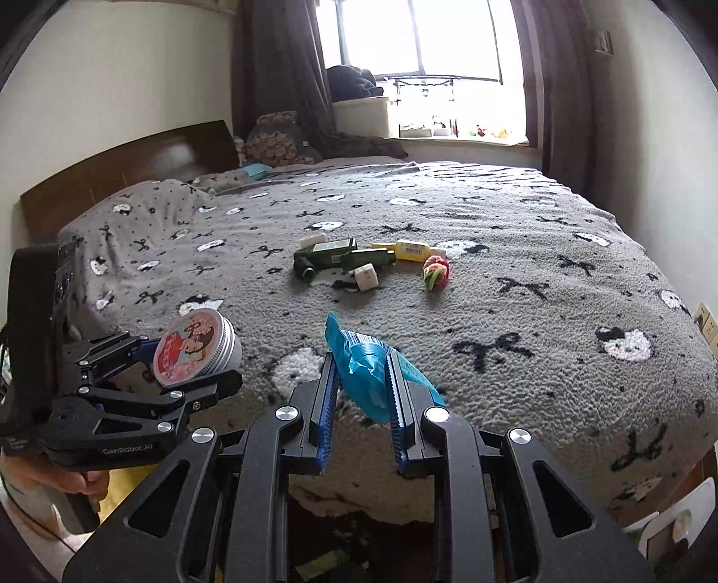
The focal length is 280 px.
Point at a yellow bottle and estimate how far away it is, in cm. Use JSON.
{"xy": [420, 251], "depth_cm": 42.7}
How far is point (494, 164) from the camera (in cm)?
149.0
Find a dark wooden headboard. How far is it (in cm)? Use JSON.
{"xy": [188, 152], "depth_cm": 131.6}
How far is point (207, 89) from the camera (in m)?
1.330
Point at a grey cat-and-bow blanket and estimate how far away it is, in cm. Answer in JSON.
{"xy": [557, 331], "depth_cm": 26.2}
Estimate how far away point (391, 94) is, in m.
1.679
